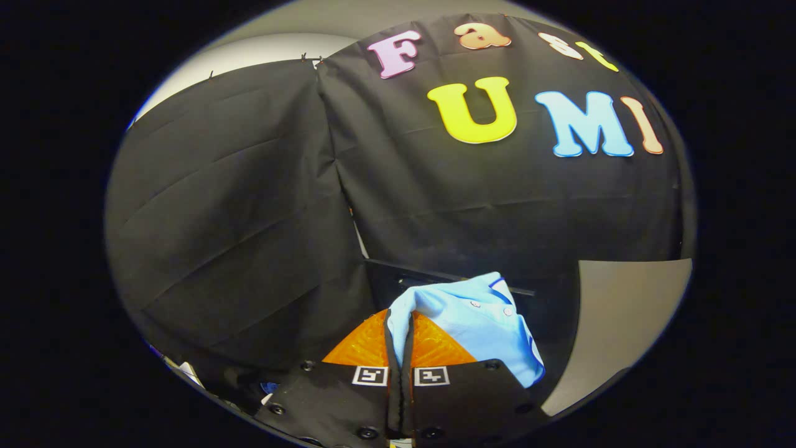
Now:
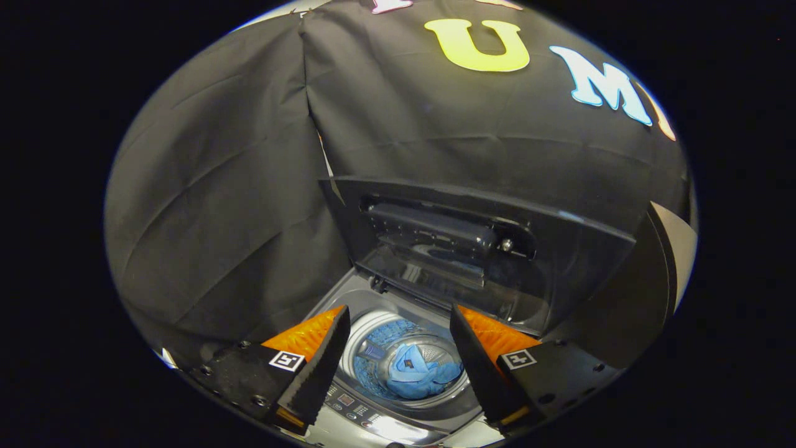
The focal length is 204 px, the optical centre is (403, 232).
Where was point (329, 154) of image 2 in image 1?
[359, 224]
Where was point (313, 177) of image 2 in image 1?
[347, 240]
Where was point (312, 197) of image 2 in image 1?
[347, 259]
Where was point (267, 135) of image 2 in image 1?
[307, 206]
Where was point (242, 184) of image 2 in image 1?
[288, 245]
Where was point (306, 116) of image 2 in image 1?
[339, 191]
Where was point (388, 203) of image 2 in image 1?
[410, 278]
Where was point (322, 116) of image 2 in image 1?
[351, 191]
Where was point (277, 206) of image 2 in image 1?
[317, 264]
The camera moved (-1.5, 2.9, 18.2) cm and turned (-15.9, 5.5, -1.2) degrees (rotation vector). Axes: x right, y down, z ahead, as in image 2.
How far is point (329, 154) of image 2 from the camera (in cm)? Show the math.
In image 1: (359, 224)
Lens distortion: too large to triangulate
Estimated depth ≈ 65.1 cm
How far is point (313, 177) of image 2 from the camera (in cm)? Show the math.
In image 1: (347, 240)
Lens distortion: too large to triangulate
Estimated depth ≈ 64.2 cm
